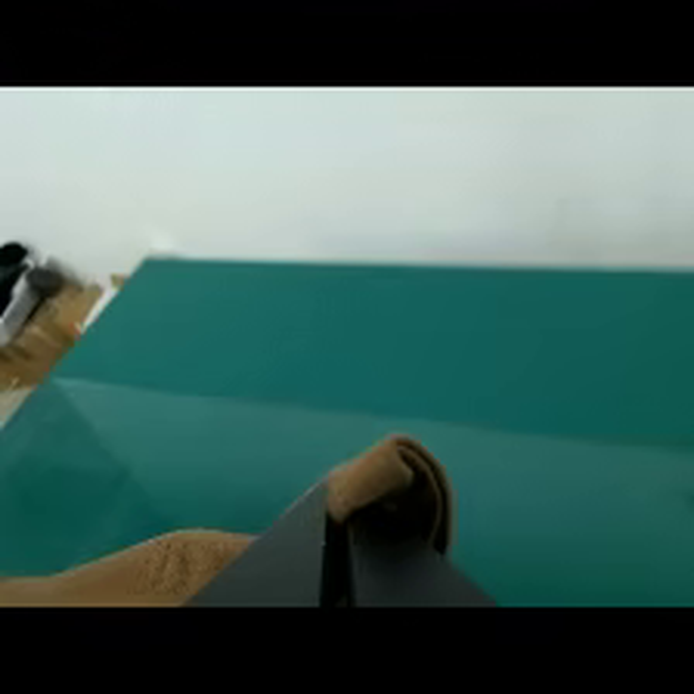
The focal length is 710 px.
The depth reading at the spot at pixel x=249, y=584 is 14 cm.
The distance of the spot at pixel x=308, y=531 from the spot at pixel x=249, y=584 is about 3 cm.
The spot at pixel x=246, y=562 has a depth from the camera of 14 cm.
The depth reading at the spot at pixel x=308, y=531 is 16 cm.
